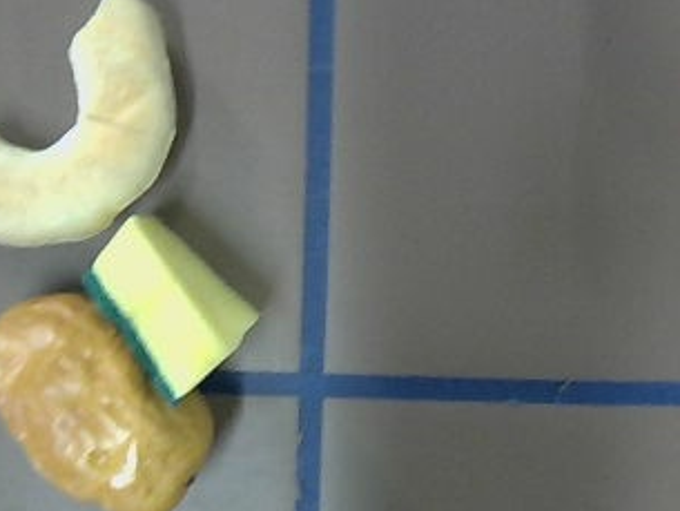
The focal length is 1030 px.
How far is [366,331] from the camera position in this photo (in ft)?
1.313

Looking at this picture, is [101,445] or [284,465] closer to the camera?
[101,445]

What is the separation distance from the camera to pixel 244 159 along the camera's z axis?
0.401m

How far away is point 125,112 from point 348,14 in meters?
0.091

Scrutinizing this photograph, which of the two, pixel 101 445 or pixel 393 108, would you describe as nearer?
pixel 101 445

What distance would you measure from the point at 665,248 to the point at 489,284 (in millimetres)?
70

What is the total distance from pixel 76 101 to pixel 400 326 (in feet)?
0.489

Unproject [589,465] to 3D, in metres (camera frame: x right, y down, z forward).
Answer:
(0.098, 0.082, 0.397)

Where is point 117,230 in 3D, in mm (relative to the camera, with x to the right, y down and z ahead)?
(-85, -9, 403)

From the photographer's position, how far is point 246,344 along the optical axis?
40.3 cm

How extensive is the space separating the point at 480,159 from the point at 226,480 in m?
0.160

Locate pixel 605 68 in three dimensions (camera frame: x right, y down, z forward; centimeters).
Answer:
(10.1, -7.1, 39.2)

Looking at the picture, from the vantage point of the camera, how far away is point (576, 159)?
1.293 ft

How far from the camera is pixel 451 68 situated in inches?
15.56

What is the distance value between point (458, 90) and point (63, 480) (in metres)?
0.203

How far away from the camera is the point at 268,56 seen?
1.309ft

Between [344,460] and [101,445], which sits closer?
[101,445]

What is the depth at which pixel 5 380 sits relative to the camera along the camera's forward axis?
1.194 feet

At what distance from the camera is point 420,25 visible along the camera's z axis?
0.395 metres

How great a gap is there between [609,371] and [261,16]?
19.0 cm

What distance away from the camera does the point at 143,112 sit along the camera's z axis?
379 millimetres
